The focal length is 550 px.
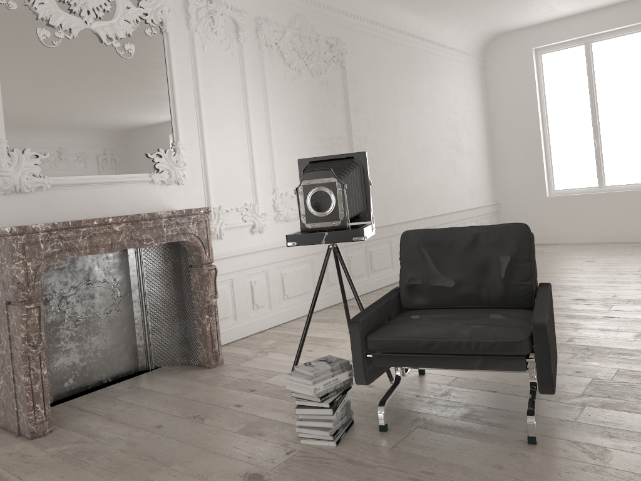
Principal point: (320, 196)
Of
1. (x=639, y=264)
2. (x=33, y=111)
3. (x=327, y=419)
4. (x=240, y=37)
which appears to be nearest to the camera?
(x=327, y=419)

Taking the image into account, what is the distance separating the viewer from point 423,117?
825 cm

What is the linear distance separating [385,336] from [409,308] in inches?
27.0

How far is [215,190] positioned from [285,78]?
5.23ft

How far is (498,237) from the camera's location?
3340 millimetres

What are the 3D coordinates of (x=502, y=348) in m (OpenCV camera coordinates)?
(0.84, 0.70, 2.55)

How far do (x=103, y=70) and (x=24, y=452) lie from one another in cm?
265

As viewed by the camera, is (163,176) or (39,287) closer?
(39,287)

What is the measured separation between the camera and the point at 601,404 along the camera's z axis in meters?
2.93

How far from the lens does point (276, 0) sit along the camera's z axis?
584 centimetres

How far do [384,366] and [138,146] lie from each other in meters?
2.72

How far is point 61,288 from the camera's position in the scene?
3.96 metres

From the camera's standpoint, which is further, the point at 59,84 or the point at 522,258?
the point at 59,84

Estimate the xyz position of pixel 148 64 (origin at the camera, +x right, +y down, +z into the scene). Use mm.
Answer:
(-1415, -1087, 4558)

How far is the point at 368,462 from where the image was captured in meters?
2.55

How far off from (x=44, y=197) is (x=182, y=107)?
144 cm

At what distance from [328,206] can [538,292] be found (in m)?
1.32

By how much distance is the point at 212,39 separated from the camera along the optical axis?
5111 mm

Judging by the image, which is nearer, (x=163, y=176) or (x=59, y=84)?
(x=59, y=84)

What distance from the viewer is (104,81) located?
167 inches

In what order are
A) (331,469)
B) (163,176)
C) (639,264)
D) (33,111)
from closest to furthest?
(331,469) → (33,111) → (163,176) → (639,264)

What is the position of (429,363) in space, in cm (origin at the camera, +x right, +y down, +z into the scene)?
(53, 82, 271)

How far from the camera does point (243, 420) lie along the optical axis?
3.19 m
